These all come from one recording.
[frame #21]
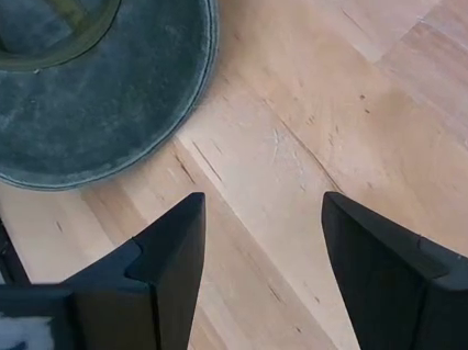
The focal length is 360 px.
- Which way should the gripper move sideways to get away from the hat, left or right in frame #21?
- Right.
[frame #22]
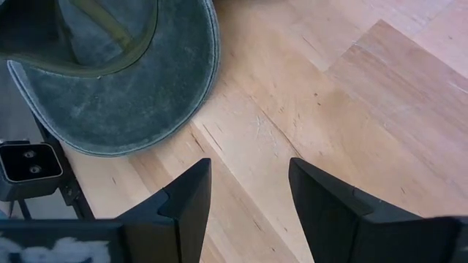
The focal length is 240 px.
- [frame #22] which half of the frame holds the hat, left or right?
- Left.
